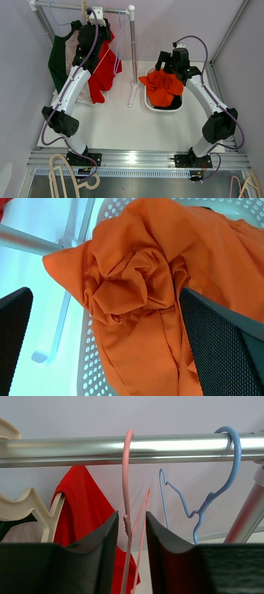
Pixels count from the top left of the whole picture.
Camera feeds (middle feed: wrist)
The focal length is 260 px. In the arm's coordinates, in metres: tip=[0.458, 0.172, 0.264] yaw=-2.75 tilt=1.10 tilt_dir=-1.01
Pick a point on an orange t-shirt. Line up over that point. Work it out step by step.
Orange t-shirt: at (158, 292)
Going straight down, the gripper lands at: (153, 298)
Gap right in the picture ≈ 0.005 m
Gap up in the picture ≈ 0.008 m
Picture right, in the arm's axes = (cos(yaw), sin(yaw)) = (cos(-2.75), sin(-2.75)) = (-0.924, -0.382)
Picture up, in the arm's axes = (-sin(yaw), cos(yaw)) = (0.382, -0.924)
Move = gap right × picture right + gap up × picture up = 0.005 × (-0.924, -0.382) + 0.008 × (0.382, -0.924) = (-0.002, -0.009) m
New position = tip + move = (0.458, 0.172) + (-0.002, -0.009) = (0.456, 0.163) m
Distance to move = √((-0.002)² + (-0.009)²) = 0.009 m
Already lined up (within 0.02 m)? 0.009 < 0.02, so yes
